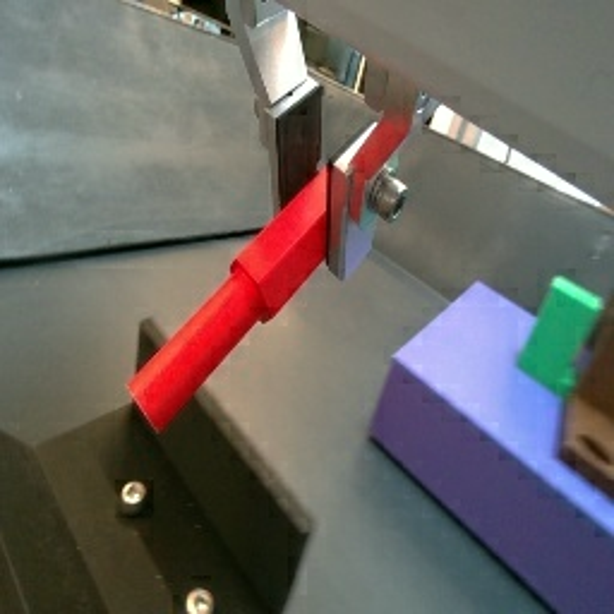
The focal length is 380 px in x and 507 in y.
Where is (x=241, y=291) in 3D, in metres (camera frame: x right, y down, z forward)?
(-0.019, -0.004, 0.123)

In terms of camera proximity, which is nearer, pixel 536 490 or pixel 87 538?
pixel 87 538

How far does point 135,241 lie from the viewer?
1.137 feet

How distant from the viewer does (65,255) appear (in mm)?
310

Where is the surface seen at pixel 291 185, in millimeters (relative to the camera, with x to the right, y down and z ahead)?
(-3, -34, 141)

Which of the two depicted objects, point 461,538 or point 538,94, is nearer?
point 538,94

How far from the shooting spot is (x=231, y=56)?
0.502m

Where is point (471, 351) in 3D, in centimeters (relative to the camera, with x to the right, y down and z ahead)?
(13.1, 2.6, 28.5)

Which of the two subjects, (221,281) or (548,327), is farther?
(221,281)

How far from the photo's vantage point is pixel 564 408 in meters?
0.254

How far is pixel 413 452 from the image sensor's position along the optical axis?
245mm

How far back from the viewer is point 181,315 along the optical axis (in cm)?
30.3

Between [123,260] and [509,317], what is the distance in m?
0.369

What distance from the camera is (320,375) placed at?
0.994 feet

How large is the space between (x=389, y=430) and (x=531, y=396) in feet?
0.340

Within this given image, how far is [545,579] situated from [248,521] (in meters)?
0.172

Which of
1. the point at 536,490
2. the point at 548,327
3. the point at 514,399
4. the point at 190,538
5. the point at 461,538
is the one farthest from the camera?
the point at 548,327

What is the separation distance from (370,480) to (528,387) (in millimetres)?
132

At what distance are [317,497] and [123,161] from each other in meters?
0.293

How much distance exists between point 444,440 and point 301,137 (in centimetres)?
17.0

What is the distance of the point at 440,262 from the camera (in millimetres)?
517

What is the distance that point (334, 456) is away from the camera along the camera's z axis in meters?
0.244

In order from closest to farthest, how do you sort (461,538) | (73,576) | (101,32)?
(73,576), (461,538), (101,32)
